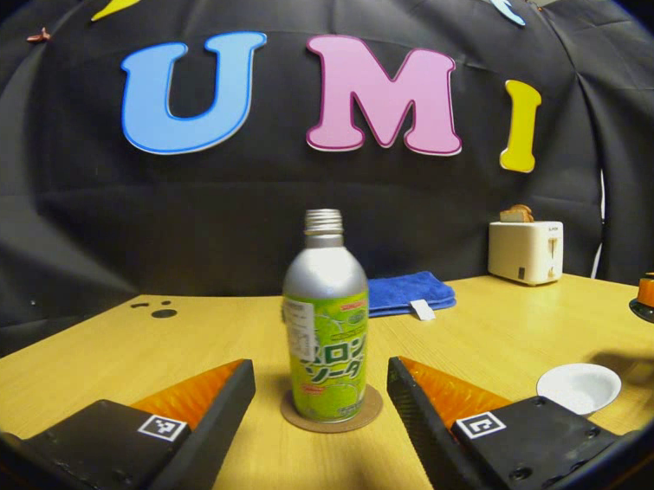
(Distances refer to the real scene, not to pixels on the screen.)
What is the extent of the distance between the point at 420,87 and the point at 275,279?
591 millimetres

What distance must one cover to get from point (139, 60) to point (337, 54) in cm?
48.5

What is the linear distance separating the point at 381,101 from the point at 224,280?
1.790 ft

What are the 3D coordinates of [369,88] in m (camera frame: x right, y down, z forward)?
(0.095, -0.379, 0.503)

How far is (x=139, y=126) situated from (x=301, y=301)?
56.7 cm

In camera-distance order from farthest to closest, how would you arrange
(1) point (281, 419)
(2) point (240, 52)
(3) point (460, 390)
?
(2) point (240, 52), (1) point (281, 419), (3) point (460, 390)

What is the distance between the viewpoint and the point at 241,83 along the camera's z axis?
46.5cm

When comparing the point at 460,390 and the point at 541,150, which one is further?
the point at 541,150

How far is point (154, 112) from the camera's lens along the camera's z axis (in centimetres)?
44.3

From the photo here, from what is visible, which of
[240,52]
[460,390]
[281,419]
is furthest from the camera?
[240,52]

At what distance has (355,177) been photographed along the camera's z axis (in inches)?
21.58

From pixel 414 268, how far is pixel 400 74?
1.678 feet

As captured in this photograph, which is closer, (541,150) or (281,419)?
(281,419)

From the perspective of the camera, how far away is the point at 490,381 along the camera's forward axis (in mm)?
214

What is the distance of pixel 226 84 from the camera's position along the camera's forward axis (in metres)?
0.46

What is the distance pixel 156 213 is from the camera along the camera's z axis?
1.633 ft

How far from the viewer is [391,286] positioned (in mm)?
532

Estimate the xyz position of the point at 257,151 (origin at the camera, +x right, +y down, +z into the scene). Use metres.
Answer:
(-0.136, -0.207, 0.504)

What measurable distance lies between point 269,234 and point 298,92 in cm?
34.2

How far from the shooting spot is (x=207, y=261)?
1.761 ft

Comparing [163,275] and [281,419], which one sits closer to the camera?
[281,419]

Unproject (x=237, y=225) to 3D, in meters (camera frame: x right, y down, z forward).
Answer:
(-0.177, -0.043, 0.529)

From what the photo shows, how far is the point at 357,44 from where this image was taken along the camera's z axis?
0.47 m
